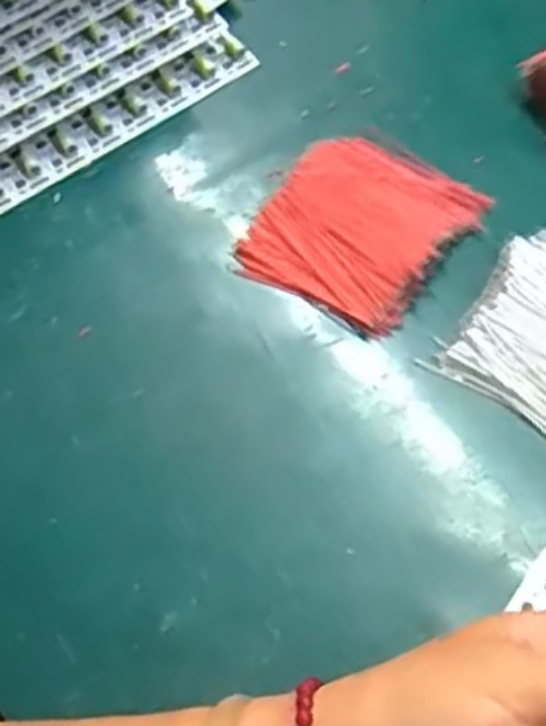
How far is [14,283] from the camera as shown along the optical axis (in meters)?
0.47

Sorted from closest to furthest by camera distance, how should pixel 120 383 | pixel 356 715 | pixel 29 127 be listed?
pixel 356 715 → pixel 120 383 → pixel 29 127

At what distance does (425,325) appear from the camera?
458 mm

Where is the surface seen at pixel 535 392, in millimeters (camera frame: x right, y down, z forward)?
(120, 14, 424)

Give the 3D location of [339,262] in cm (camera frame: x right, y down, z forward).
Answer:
(3.3, -4.8, 46.0)

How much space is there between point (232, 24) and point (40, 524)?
312 mm

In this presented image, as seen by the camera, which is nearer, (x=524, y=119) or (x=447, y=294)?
(x=447, y=294)

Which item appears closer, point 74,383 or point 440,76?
point 74,383

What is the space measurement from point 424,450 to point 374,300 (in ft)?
0.26

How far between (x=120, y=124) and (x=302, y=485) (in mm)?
232

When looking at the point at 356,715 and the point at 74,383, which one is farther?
the point at 74,383

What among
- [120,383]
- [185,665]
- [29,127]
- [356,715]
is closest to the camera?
[356,715]

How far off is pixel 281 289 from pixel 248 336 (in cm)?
3.0

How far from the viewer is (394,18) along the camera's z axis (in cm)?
55.2

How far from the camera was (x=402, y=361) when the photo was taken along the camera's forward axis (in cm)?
44.6

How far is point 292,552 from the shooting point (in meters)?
0.40

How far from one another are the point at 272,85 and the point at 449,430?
9.00 inches

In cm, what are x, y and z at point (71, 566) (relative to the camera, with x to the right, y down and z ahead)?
(-8.6, 8.7, 40.2)

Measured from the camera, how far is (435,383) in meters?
0.44

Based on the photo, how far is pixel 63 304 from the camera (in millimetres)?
470

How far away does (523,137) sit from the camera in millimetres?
509

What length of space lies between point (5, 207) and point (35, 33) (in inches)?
3.54

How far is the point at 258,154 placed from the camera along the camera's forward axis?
511 millimetres
